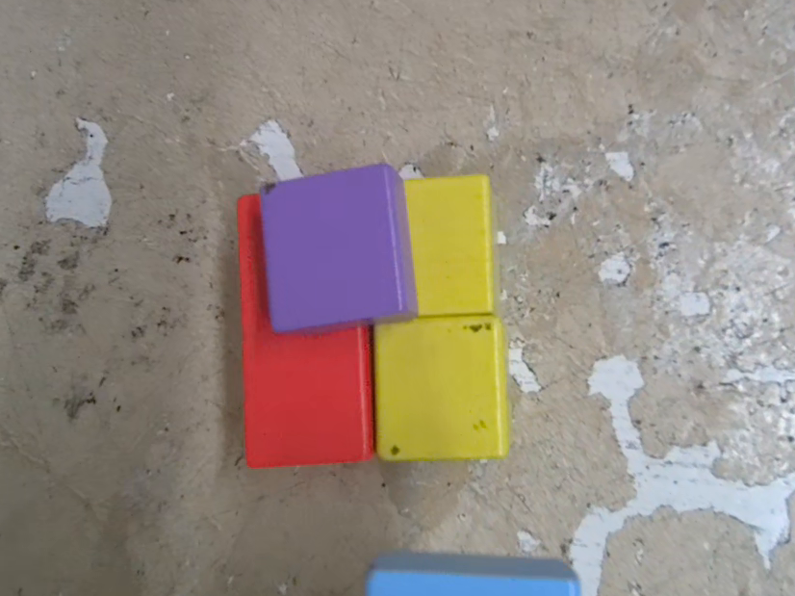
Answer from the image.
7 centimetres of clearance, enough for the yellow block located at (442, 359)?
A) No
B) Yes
B
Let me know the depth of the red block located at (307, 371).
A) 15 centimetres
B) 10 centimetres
A
